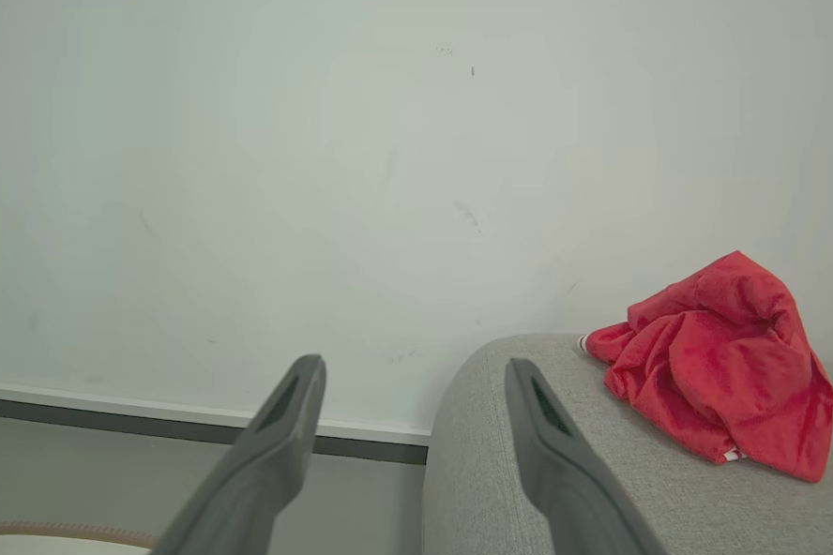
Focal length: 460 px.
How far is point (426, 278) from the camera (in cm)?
63.6
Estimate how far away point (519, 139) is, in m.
0.550
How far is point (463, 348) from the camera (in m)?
0.684
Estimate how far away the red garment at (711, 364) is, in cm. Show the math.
Real size: about 14.7 cm
Edges: (670, 286), (764, 463)
Size in the image = sqrt((764 - 670)^2 + (463 - 286)^2) = 200 px
Distance = focal length * real size / size in the image = 460 * 14.7 / 200 = 33.8 cm
